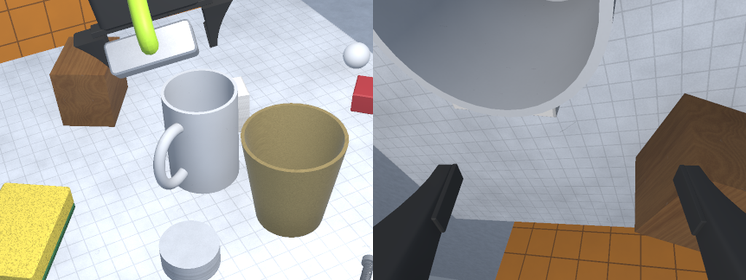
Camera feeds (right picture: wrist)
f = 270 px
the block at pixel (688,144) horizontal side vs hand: right
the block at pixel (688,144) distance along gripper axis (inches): 1.6
